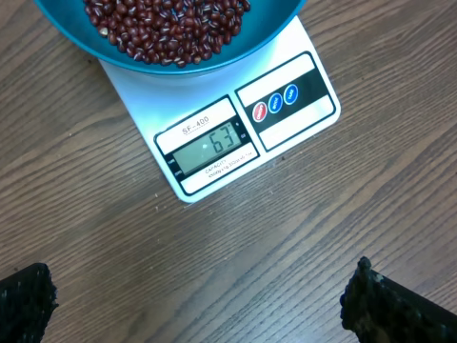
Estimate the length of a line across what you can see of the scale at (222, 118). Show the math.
Real size ≈ 15.1 cm
Edge pixels: (142, 135), (311, 41)
Size in the image = √((311 − 142)² + (135 − 41)²) = 193 px
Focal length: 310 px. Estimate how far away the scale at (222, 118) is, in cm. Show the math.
Depth = focal length × real size ÷ size in the image = 310 × 15.1 ÷ 193 = 24.3 cm
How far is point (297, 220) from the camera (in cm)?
26.6
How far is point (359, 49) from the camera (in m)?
0.265
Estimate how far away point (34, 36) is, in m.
0.252
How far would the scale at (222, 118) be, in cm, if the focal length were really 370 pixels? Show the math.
Depth = focal length × real size ÷ size in the image = 370 × 15.1 ÷ 193 = 28.9 cm
